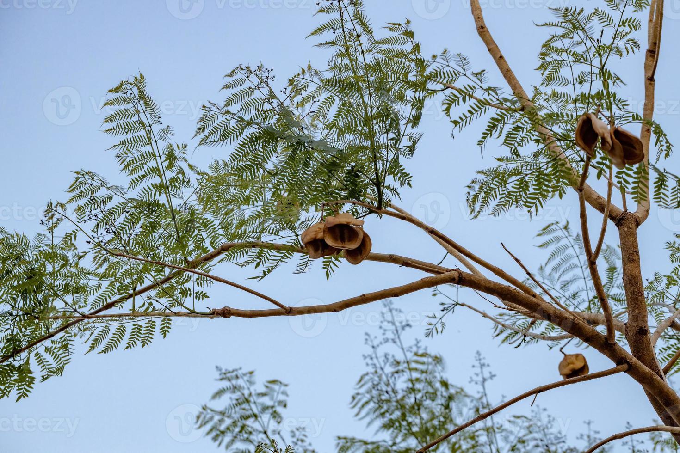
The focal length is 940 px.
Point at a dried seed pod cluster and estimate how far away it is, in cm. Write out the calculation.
Pixel: (338, 238)
Edges: (302, 236), (370, 240)
Size in pixels = sqrt((370 - 302)^2 + (240 - 236)^2) = 68 px
Physical size: about 8.1 cm
Distance = focal length * physical size / size in pixels = 940 * 8.1 / 68 = 112.0 cm
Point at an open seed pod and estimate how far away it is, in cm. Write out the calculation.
Pixel: (591, 133)
Edges: (585, 113), (594, 156)
Size in pixels = sqrt((594 - 585)^2 + (156 - 113)^2) = 44 px
Physical size: about 4.7 cm
Distance = focal length * physical size / size in pixels = 940 * 4.7 / 44 = 100.4 cm
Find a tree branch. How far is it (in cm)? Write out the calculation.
Pixel: (593, 259)
Edges: (586, 157), (609, 341)
Size in pixels = sqrt((609 - 586)^2 + (341 - 157)^2) = 185 px
Physical size: about 24.2 cm
Distance = focal length * physical size / size in pixels = 940 * 24.2 / 185 = 123.0 cm
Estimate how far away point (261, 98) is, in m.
1.268
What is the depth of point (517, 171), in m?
1.229
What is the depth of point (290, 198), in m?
1.218
